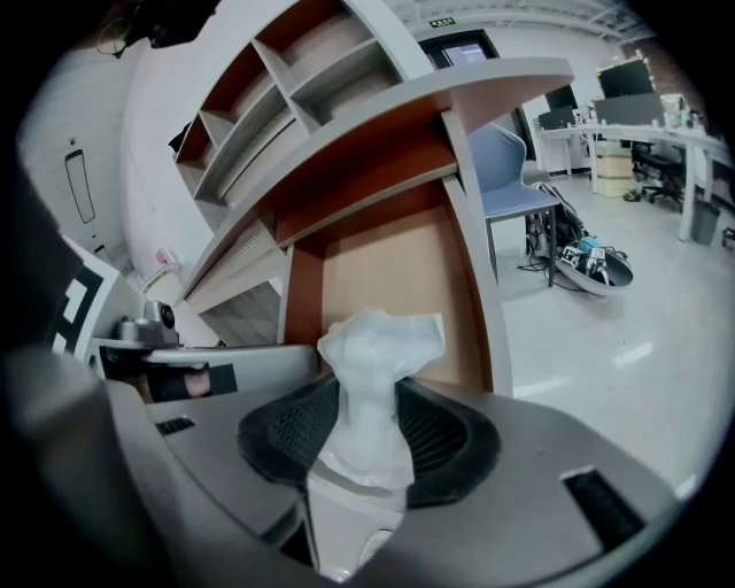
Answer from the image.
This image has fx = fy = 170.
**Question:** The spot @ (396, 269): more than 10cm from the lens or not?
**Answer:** yes

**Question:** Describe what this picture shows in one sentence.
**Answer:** A gripper holds a crumpled whitish item in front of a wooden shelving unit, with a chair and office desks in the background.

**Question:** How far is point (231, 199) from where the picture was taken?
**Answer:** around 63cm

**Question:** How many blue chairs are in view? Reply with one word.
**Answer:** One

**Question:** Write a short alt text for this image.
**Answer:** Wide-angle view of a gripper holding a pale, crumpled object near a shelf in an office.

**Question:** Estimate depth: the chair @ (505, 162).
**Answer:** around 68cm

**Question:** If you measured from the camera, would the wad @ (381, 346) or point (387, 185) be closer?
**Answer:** the wad @ (381, 346)

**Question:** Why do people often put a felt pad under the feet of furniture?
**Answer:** It helps keep the furniture from scratching the floor when it is moved.

